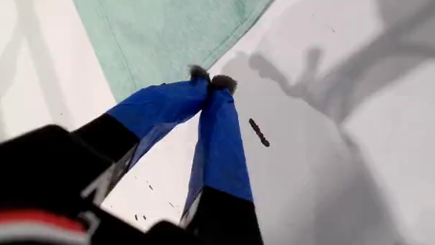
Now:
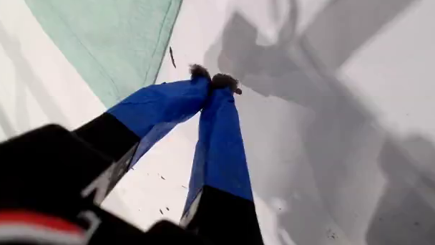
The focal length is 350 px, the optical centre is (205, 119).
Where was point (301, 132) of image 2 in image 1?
[315, 207]
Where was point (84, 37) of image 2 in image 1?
[117, 23]
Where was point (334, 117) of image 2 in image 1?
[351, 209]
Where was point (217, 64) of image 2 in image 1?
[254, 114]
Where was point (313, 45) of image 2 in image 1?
[357, 141]
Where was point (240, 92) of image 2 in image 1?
[267, 148]
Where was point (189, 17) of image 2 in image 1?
[242, 59]
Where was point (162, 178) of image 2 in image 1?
[152, 186]
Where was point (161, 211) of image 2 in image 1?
[138, 215]
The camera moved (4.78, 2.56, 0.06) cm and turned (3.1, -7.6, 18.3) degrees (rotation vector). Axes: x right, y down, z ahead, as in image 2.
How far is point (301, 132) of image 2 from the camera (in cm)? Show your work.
Match in image 1: (315, 207)
Lens distortion: small
Without the rotation = (315, 207) rotated by (-3.1, 7.6, -18.3) degrees = (397, 183)
Parallax in x = 397 - 301 = 96 px
Pixels from centre = 397 - 205 = 192 px
Depth = (focal length × move right - pixels from centre × move ahead) / parallax = (350 × 4.78 - 192 × 0.06) / 96 = (1673 - 11.52) / 96 = 1661.48 / 96 = 17.3 cm
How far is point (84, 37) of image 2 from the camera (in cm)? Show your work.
Match in image 1: (117, 23)
Lens distortion: small
Without the rotation = (117, 23) rotated by (-3.1, 7.6, -18.3) degrees = (143, 69)
Parallax in x = 143 - 84 = 59 px
Pixels from centre = 143 - 205 = -62 px
Depth = (focal length × move right - pixels from centre × move ahead) / parallax = (350 × 4.78 - (-62) × 0.06) / 59 = (1673 - (-3.72)) / 59 = 1676.72 / 59 = 28.4 cm
